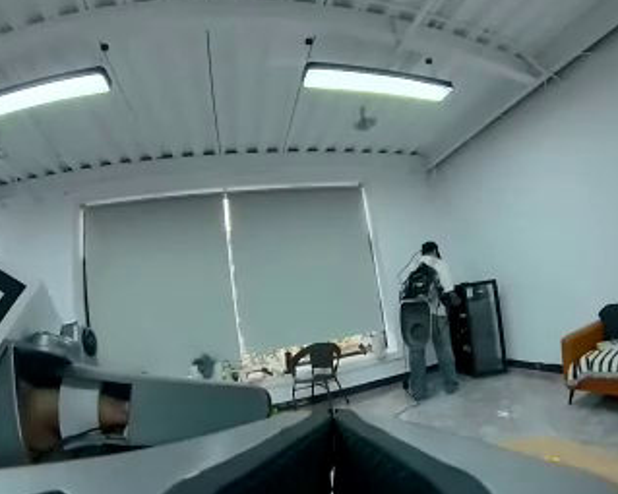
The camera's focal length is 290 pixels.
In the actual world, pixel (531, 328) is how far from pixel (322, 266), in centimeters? 238.2 cm.
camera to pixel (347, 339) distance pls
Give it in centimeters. 326.2 cm.
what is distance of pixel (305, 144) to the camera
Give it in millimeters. 3316 mm.
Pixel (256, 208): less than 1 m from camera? No.
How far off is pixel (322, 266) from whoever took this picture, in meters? 3.417 m.
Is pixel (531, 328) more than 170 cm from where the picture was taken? Yes.
